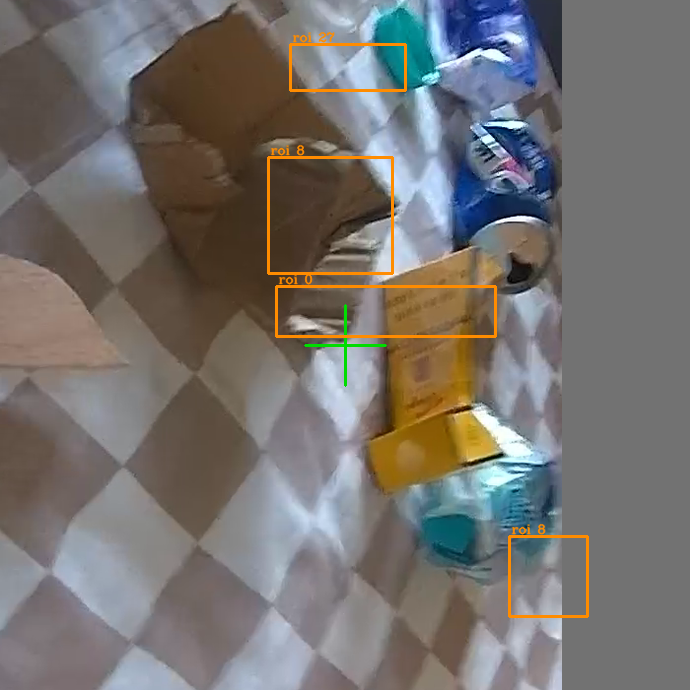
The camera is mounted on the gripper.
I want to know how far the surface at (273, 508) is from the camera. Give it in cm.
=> 25 cm.
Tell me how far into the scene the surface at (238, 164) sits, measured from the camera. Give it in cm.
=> 22 cm.
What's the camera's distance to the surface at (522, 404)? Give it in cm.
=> 45 cm.
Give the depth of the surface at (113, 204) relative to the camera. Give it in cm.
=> 21 cm.
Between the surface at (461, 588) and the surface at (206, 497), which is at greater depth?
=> The surface at (461, 588).
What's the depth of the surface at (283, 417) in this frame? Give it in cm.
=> 26 cm.
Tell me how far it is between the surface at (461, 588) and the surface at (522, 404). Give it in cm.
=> 14 cm.
